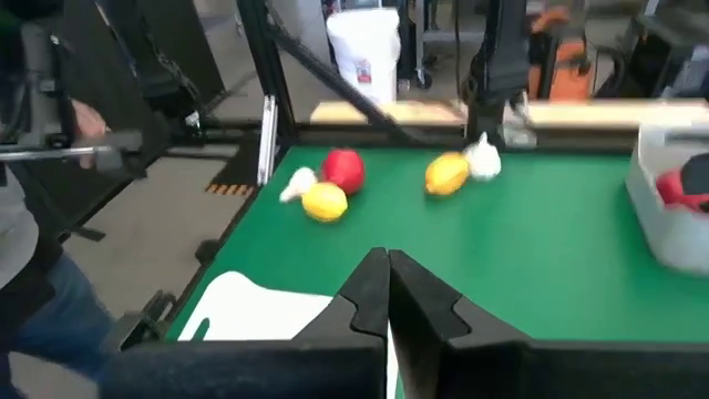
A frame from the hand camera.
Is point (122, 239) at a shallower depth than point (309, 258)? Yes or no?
No.
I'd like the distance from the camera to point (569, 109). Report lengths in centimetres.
69 centimetres.
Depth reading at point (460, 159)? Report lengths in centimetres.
53 centimetres.
